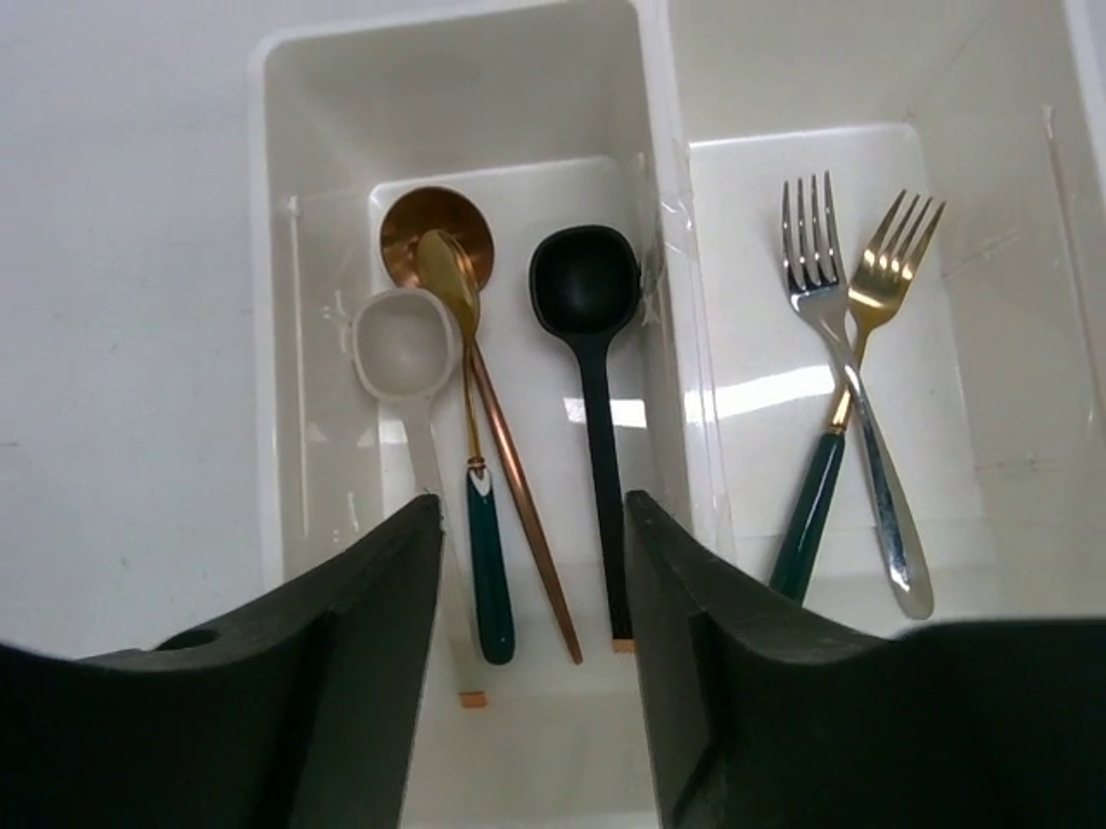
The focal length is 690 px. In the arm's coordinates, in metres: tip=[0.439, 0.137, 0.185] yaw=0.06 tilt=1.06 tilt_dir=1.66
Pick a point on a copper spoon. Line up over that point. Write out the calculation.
Copper spoon: at (427, 208)
Where the gripper would land: (565, 529)
Error right in the picture ≈ -0.055 m
Error up in the picture ≈ 0.135 m
Picture right, in the arm's axes = (cos(yaw), sin(yaw)) = (cos(0.06), sin(0.06)) = (0.998, 0.060)
Picture up, in the arm's axes = (-sin(yaw), cos(yaw)) = (-0.060, 0.998)
Move = error right * picture right + error up * picture up = -0.055 * (0.998, 0.060) + 0.135 * (-0.060, 0.998) = (-0.063, 0.131) m
Target = tip + move = (0.439, 0.137) + (-0.063, 0.131) = (0.376, 0.268) m
Length of the move = sqrt((-0.063)^2 + 0.131^2) = 0.145 m
Lined up to begin with (within 0.02 m)? 0.145 >= 0.02, so no
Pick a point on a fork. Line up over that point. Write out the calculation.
Fork: at (816, 285)
Where the gripper would land: (565, 529)
Error right in the picture ≈ 0.113 m
Error up in the picture ≈ 0.103 m
Picture right, in the arm's axes = (cos(yaw), sin(yaw)) = (cos(0.06), sin(0.06)) = (0.998, 0.060)
Picture up, in the arm's axes = (-sin(yaw), cos(yaw)) = (-0.060, 0.998)
Move = error right * picture right + error up * picture up = 0.113 * (0.998, 0.060) + 0.103 * (-0.060, 0.998) = (0.107, 0.110) m
Target = tip + move = (0.439, 0.137) + (0.107, 0.110) = (0.546, 0.247) m
Length of the move = sqrt(0.107^2 + 0.110^2) = 0.153 m
Lined up to begin with (within 0.02 m)? 0.153 >= 0.02, so no
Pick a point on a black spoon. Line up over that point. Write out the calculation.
Black spoon: at (584, 277)
Where the gripper would land: (565, 529)
Error right in the picture ≈ 0.011 m
Error up in the picture ≈ 0.100 m
Picture right, in the arm's axes = (cos(yaw), sin(yaw)) = (cos(0.06), sin(0.06)) = (0.998, 0.060)
Picture up, in the arm's axes = (-sin(yaw), cos(yaw)) = (-0.060, 0.998)
Move = error right * picture right + error up * picture up = 0.011 * (0.998, 0.060) + 0.100 * (-0.060, 0.998) = (0.005, 0.100) m
Target = tip + move = (0.439, 0.137) + (0.005, 0.100) = (0.444, 0.237) m
Length of the move = sqrt(0.005^2 + 0.100^2) = 0.100 m
Lined up to begin with (within 0.02 m)? 0.100 >= 0.02, so no
